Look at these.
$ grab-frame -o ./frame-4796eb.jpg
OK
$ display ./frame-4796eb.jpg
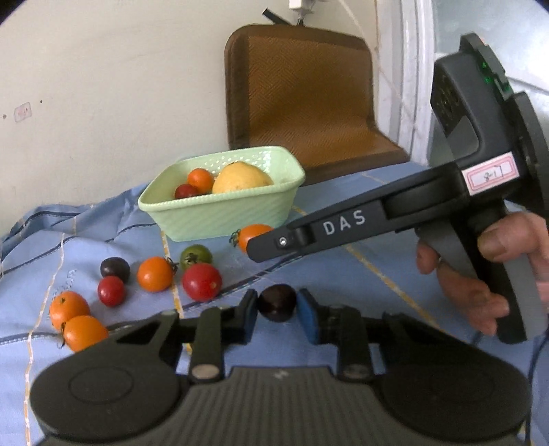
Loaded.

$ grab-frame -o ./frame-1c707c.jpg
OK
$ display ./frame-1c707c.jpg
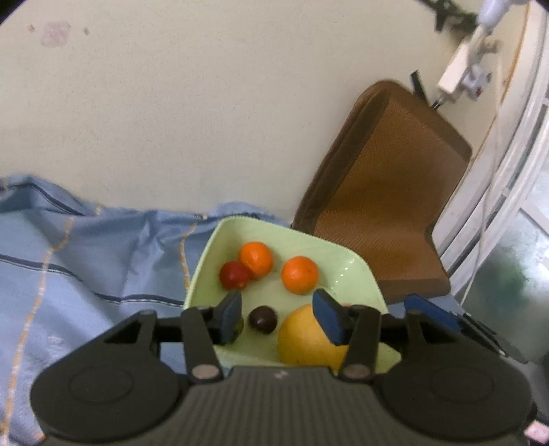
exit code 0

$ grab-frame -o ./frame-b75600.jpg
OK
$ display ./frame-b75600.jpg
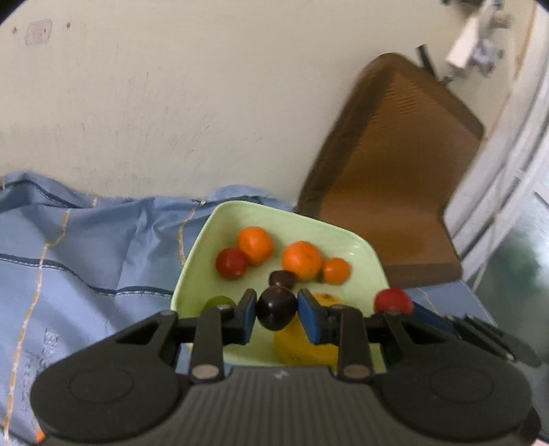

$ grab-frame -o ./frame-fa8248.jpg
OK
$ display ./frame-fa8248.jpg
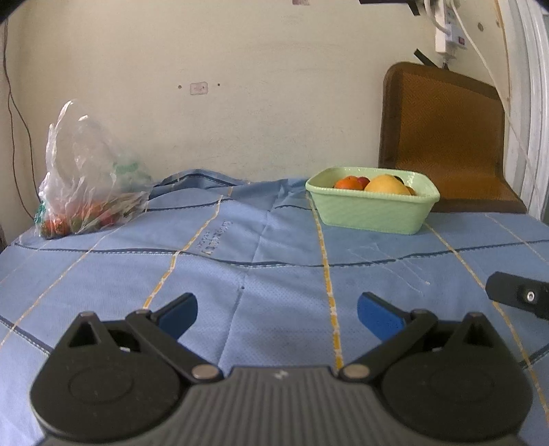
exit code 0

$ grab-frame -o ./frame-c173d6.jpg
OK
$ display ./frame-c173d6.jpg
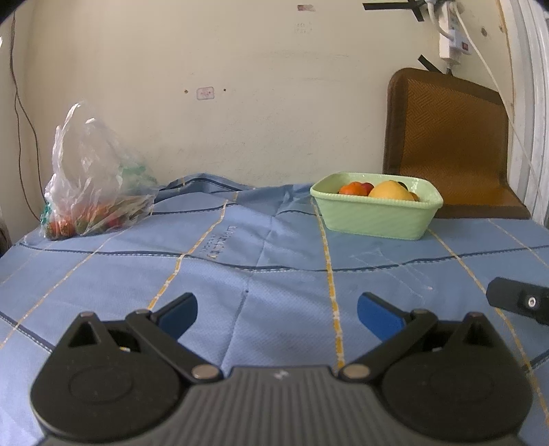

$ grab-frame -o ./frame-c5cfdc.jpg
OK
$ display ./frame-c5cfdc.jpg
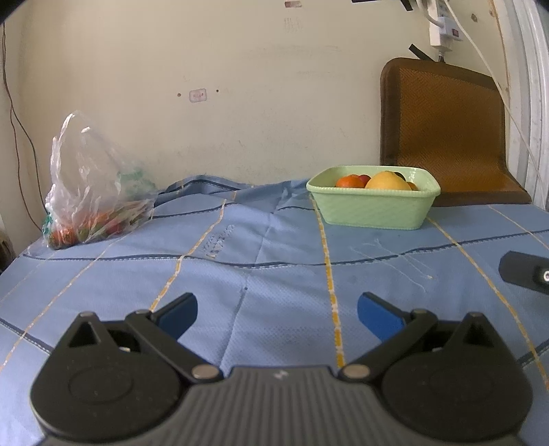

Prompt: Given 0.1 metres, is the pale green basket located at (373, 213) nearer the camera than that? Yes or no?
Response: no

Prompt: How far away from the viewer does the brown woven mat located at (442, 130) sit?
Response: 0.416 metres

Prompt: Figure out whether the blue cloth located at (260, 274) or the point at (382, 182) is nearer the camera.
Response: the blue cloth located at (260, 274)

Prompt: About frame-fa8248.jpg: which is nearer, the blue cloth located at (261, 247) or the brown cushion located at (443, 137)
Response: the blue cloth

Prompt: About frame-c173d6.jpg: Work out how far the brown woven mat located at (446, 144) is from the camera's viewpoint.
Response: 0.425 metres

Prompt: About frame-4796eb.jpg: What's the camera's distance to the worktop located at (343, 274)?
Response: 0.201 metres

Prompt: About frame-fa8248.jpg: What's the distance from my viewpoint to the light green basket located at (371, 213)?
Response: 0.288 metres

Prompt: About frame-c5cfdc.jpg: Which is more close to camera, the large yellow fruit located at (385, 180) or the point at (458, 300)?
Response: the point at (458, 300)

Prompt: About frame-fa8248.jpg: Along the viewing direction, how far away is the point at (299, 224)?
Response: 0.328 metres

